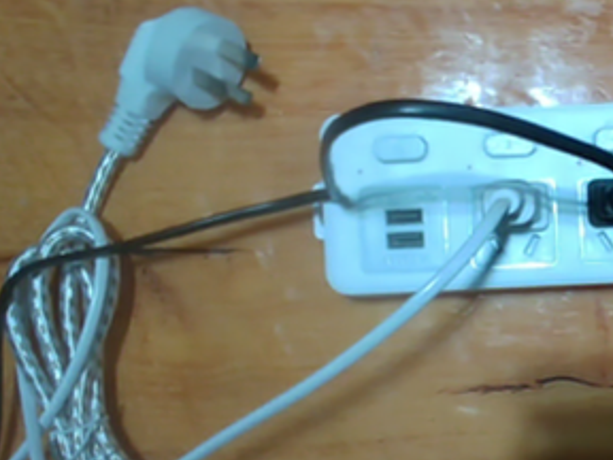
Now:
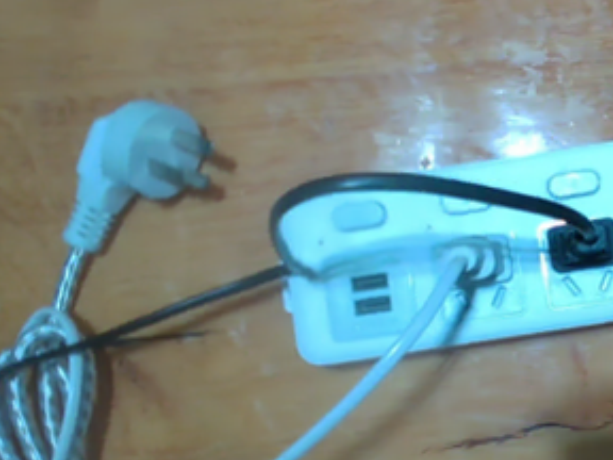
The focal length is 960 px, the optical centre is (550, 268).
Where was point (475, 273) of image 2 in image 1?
[515, 218]
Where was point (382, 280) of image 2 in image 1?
[416, 215]
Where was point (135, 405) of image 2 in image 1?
[154, 316]
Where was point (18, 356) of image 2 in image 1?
[43, 254]
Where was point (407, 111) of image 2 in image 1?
[456, 48]
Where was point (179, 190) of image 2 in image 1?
[220, 103]
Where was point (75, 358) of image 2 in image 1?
[101, 262]
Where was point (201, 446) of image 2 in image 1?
[218, 362]
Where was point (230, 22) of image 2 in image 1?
out of view
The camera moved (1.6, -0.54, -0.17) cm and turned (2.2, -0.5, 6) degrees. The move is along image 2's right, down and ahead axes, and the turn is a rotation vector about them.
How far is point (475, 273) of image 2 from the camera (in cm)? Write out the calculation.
In image 1: (515, 218)
Lens distortion: small
Without the rotation = (515, 218) rotated by (-2.2, 0.5, -6) degrees = (520, 258)
Shift in x = 520 - 475 = 45 px
Pixels from centre = 520 - 550 = -30 px
Depth = (focal length * move right - pixels from centre * move ahead) / shift = (960 * 1.6 - (-30) * (-0.17)) / 45 = (1536 - 5.1) / 45 = 1530.9 / 45 = 34.0 cm
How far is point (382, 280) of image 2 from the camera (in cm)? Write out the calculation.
In image 1: (416, 215)
Lens distortion: small
Without the rotation = (416, 215) rotated by (-2.2, 0.5, -6) degrees = (422, 266)
Shift in x = 422 - 382 = 40 px
Pixels from centre = 422 - 550 = -128 px
Depth = (focal length * move right - pixels from centre * move ahead) / shift = (960 * 1.6 - (-128) * (-0.17)) / 40 = (1536 - 21.76) / 40 = 1514.24 / 40 = 37.9 cm
